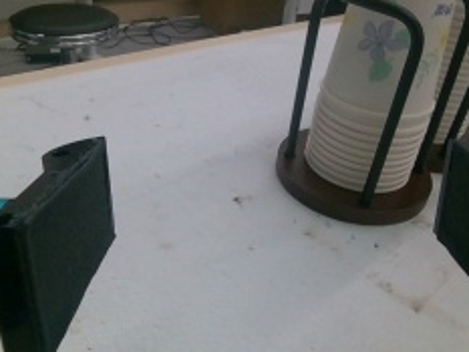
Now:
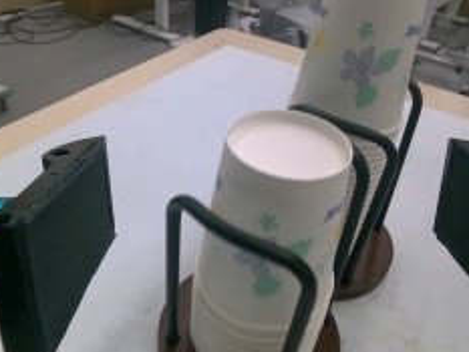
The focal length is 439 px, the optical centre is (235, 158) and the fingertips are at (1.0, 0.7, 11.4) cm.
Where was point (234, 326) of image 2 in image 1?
[346, 115]
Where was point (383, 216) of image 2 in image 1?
out of view
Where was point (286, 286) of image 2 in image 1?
[396, 68]
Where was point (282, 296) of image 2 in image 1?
[390, 82]
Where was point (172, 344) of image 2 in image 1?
[289, 158]
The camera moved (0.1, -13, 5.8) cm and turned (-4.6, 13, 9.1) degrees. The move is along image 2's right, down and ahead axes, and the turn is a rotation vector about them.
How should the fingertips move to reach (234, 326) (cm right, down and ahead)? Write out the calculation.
Same point in image 1: (346, 115)
Lens distortion: small
With the camera's turn undone = (346, 115) rotated by (4.6, -13, -9.1) degrees = (234, 72)
Parallax in y = 72 - 326 = -254 px
Pixels from centre = 72 - 158 = -86 px
Depth = (focal length · move down - pixels from centre · move ahead) / parallax = (439 · (-13) - (-86) · 5.8) / (-254) = (-5707 - (-498.8)) / (-254) = -5208.2 / (-254) = 20.5 cm
Right of the camera = (x - centre x) · depth / focal length = (234 - 235) · 20.5 / 439 = 0.0 cm
Down from the camera = (y - centre y) · depth / focal length = (326 - 158) · 20.5 / 439 = 7.8 cm
From the fingertips = (right, down, depth) - fingertips = (0.0, 7.8, 20.5) - (1.0, 0.7, 11.4) = (-1.0, 7.1, 9.1) cm
Between the fingers? no
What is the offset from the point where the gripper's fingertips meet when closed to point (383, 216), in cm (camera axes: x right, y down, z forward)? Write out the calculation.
Same point in image 1: out of view, so can't triangulate
Depth ≈ 33.3 cm
Right of the camera = (x - centre x) · depth / focal length = (383 - 235) · 33.3 / 439 = 11.2 cm
Down from the camera = (y - centre y) · depth / focal length = (216 - 158) · 33.3 / 439 = 4.4 cm
From the fingertips = (right, down, depth) - fingertips = (11.2, 4.4, 33.3) - (1.0, 0.7, 11.4) = (10.2, 3.7, 21.9) cm
Between the fingers? no
